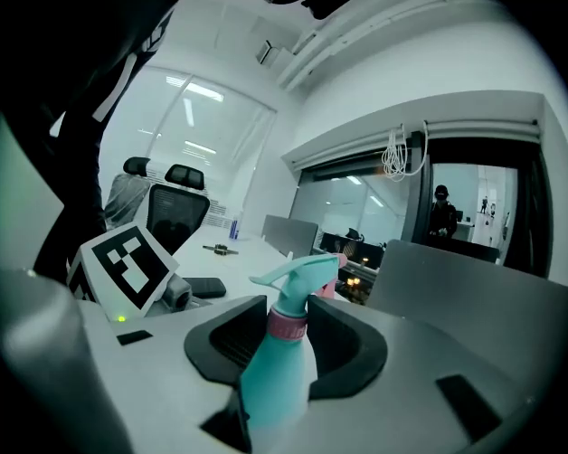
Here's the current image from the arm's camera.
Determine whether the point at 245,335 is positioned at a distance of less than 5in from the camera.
Yep
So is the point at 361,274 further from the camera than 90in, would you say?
Nope
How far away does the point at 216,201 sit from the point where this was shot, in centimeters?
Looks like 143.3cm.
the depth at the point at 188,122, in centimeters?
The camera is 112.5cm from the point at 188,122.
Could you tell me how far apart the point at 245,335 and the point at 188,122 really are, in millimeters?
Straight line: 1916mm.
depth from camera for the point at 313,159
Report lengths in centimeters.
The depth is 132.5cm.
